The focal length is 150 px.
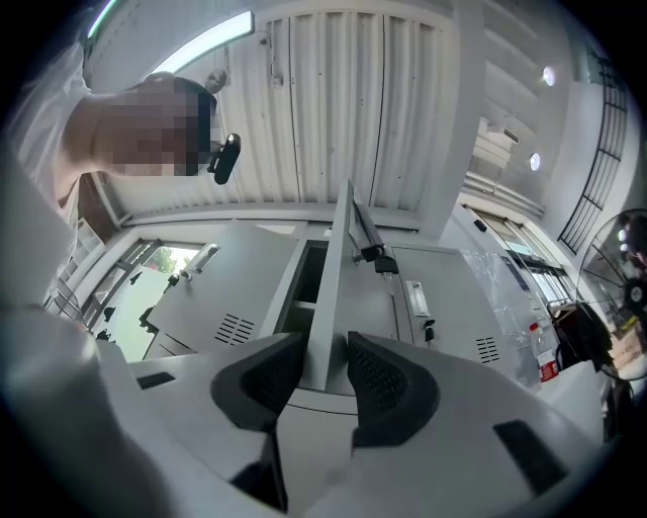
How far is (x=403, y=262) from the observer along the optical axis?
44.9 cm

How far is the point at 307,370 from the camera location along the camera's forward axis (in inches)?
3.76

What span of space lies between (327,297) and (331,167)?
1.480 meters

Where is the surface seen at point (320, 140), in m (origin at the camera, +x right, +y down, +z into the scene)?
(-0.035, -1.034, 1.153)

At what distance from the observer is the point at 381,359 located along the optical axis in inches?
2.83

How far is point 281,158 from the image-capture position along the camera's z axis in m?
1.293

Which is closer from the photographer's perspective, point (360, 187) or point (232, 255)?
point (232, 255)

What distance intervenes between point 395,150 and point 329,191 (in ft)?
2.426

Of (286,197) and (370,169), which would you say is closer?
(370,169)

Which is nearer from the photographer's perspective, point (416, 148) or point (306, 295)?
point (306, 295)

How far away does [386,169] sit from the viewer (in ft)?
4.098

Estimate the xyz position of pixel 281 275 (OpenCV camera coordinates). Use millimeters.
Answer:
(-121, 50, 415)

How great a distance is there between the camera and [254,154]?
1.271 metres

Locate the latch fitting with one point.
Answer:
(371,246)

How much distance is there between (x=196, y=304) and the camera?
0.284m

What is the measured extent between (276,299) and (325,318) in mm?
275

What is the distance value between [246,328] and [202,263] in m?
0.222

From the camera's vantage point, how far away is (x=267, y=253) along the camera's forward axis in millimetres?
455
